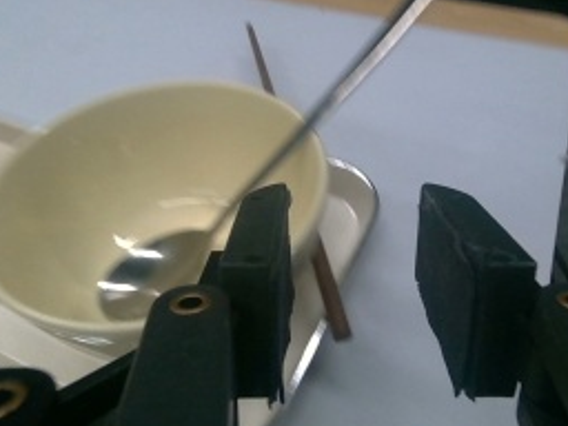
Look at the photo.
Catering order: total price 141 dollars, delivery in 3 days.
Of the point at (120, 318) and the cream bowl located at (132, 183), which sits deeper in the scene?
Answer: cream bowl located at (132, 183)
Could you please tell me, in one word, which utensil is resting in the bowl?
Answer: Spoon
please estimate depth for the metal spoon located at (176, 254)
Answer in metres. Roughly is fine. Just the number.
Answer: 0.20
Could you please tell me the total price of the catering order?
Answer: The total price of the catering order is 141 dollars.
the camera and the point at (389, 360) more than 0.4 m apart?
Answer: no
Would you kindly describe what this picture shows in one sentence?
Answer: Dark gripper fingers are held over a pale table where a cream bowl with a metal spoon in it sits on a light-coloured tray, with a thin brown stick lying beside and partly behind the bowl.
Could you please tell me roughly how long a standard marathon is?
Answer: A standard marathon is about 42.2 kilometres long.
